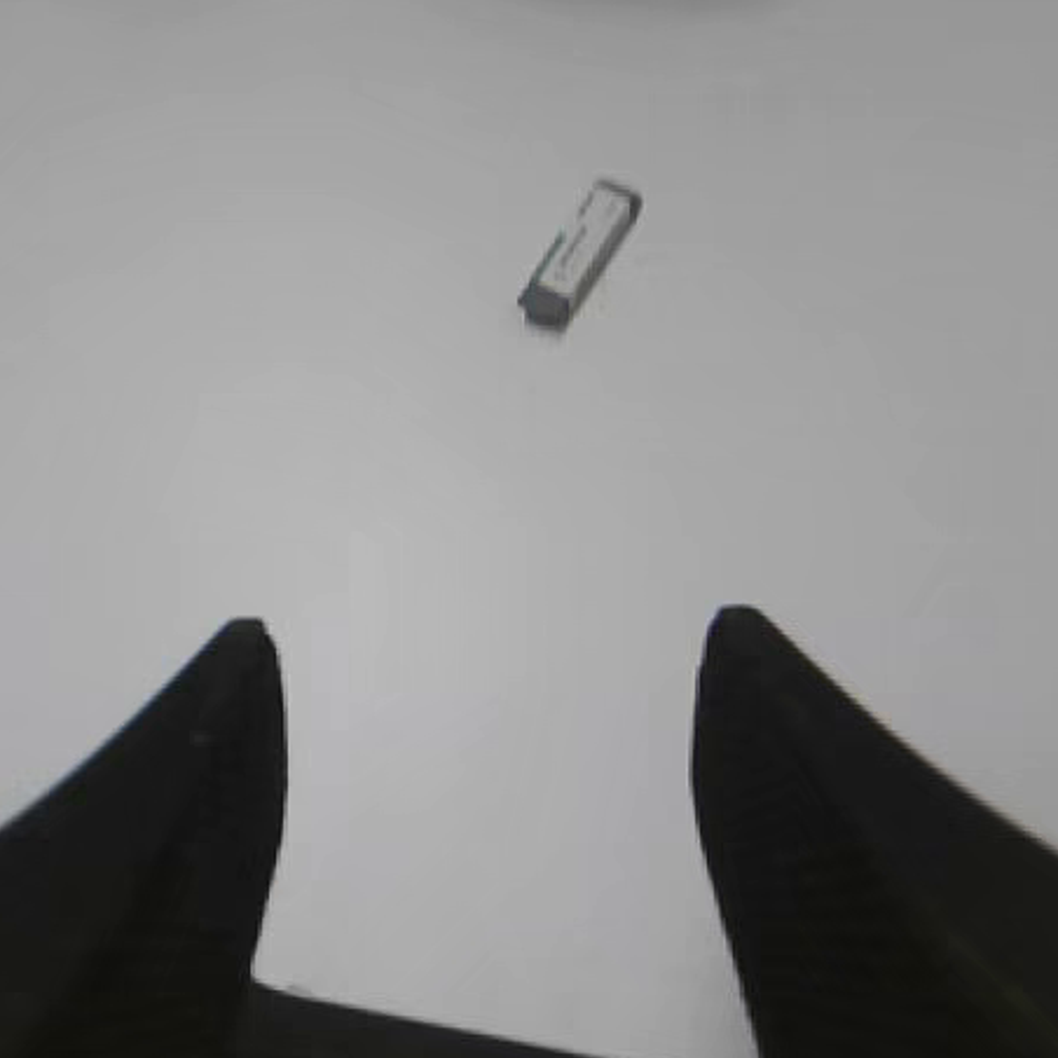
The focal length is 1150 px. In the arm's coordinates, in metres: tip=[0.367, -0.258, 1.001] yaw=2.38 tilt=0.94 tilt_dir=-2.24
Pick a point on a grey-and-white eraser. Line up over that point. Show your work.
Grey-and-white eraser: pixel (588, 237)
Where the gripper would land: (585, 943)
Offset right in the image ≈ 0.015 m
Offset up in the image ≈ 0.222 m
Image right, in the arm's axes = (cos(yaw), sin(yaw)) = (cos(2.38), sin(2.38)) = (-0.724, 0.690)
Image up, in the arm's axes = (-sin(yaw), cos(yaw)) = (-0.690, -0.724)
Move = offset right × image right + offset up × image up = 0.015 × (-0.724, 0.690) + 0.222 × (-0.690, -0.724) = (-0.164, -0.150) m
Goal = tip + move = (0.367, -0.258) + (-0.164, -0.150) = (0.203, -0.408) m
Length of the move = √((-0.164)² + (-0.150)²) = 0.222 m
Lined up to begin with (within 0.02 m)? 0.222 ≥ 0.02, so no
